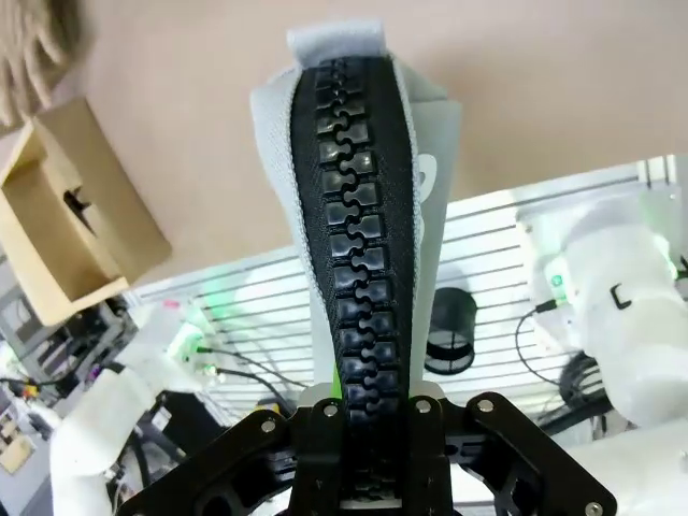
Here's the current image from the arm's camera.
What's the distance to the point at column 297, row 396 from the camera position? (Unit: meters) Tell me briefly.
0.80m, roughly.
How much farther off is the point at column 60, row 341 than the point at column 548, row 216? (Unit: meters) Answer in a sentence.
It's 1.78m farther away.
How far away from the viewer does the point at column 454, row 453 sit? (Unit: meters) Tell me briefly.
Depth: 0.10m.
Between the point at column 223, row 142 and the point at column 297, row 396, how far is it? (Unit: meters) Tell me briefly.
Just about 0.59m.
I wonder if the point at column 223, row 142 is further away from the camera than the point at column 521, row 288. (yes/no)
no
What depth would a depth sensor at the camera report for the point at column 148, row 251? (Unit: meters) Tell me briefly.
0.44m.
The point at column 454, row 453 to the point at column 548, row 216, how far? (Unit: meters) Answer in a sentence.
My estimate is 0.43m.
